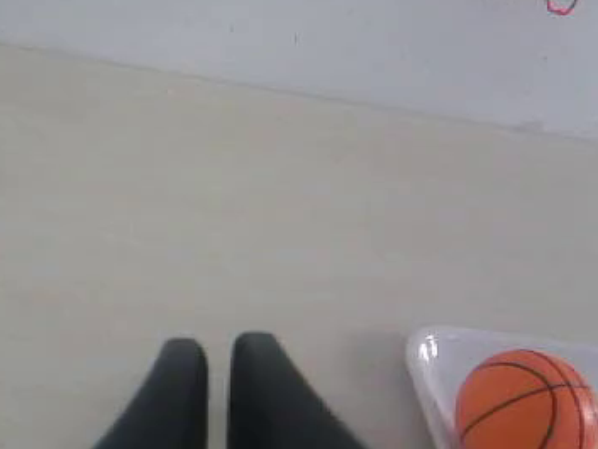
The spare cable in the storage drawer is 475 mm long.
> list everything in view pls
Two dark gripper fingers, a pale surface, a white tray, an orange ball with black lines, and a red mark on the whitish area at the top.
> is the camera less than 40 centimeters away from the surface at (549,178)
No
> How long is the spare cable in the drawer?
The spare cable is 475 mm long.
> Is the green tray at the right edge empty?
The tray is white, and not empty.
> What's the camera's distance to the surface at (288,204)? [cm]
54.9 centimeters
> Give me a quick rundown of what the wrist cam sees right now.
The camera looks down at a pale, mostly empty surface with a whitish area along the top edge. A small basketball-style ball sits in a white tray at the lower right, partly cut off by the frame. Two dark gripper fingers show at the bottom, with nothing visible between them.
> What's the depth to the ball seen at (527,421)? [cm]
35.9 centimeters
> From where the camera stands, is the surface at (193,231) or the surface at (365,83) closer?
The surface at (193,231)
